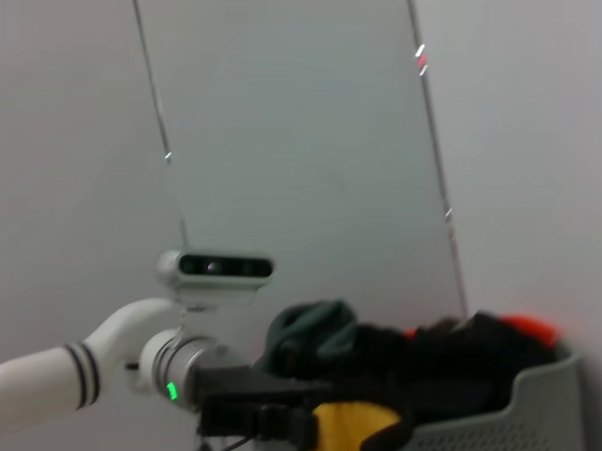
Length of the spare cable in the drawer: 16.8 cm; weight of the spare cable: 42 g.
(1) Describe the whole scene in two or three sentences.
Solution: A white robot arm with a camera mounted on it reaches in from the left, with a black gripper at its end. Beside it is a light grey basket filled with what look like dark, teal and red fabric items, and something yellow is near the gripper. Behind everything is a plain pale grey wall with panel seams.
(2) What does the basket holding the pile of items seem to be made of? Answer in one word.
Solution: Plastic
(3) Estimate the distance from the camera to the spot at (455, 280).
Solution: 93.8 cm.
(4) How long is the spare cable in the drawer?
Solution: 16.8 cm long
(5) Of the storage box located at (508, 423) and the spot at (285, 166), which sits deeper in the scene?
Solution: The spot at (285, 166).
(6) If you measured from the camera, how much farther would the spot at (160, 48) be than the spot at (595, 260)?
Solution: 14.4 cm.
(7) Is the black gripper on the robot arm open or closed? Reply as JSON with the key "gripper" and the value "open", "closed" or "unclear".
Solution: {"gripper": "unclear"}
